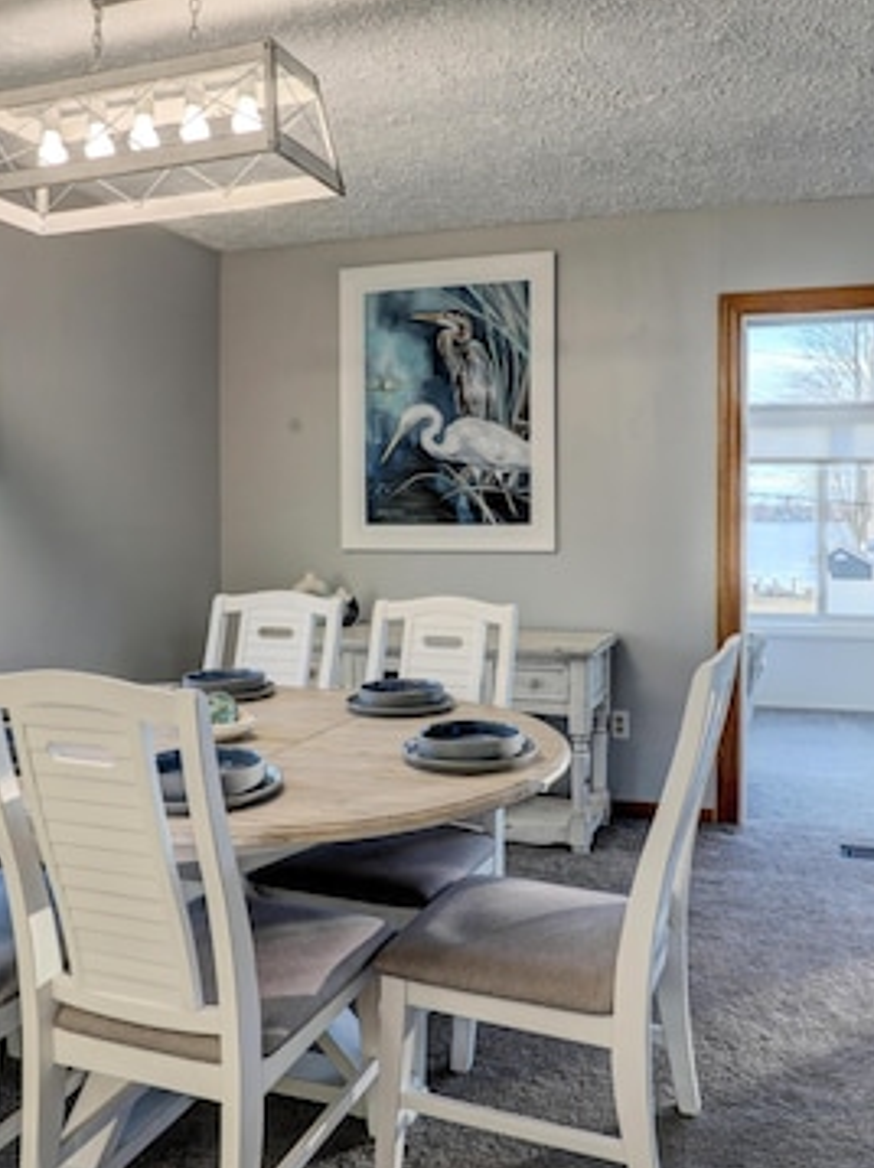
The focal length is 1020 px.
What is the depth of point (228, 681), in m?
2.746
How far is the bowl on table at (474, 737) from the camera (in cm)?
201.8
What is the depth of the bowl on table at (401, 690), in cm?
256.0
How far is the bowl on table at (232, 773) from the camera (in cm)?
179.8
